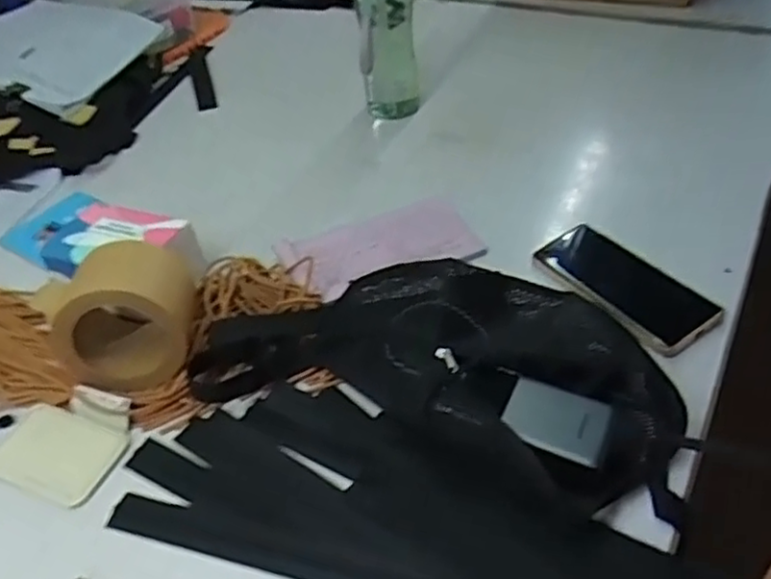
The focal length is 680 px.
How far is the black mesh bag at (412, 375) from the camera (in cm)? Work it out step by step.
Edges: (192, 358), (685, 506)
Physical size: about 42.0 cm
Size in pixels = sqrt((685 - 192)^2 + (506 - 358)^2) = 515 px
Distance = focal length * physical size / size in pixels = 680 * 42.0 / 515 = 55.5 cm
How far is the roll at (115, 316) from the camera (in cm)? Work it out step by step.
Edges: (123, 241), (123, 392)
Physical size: about 13.1 cm
Size in pixels = 392 - 241 = 151 px
Distance = focal length * physical size / size in pixels = 680 * 13.1 / 151 = 59.0 cm
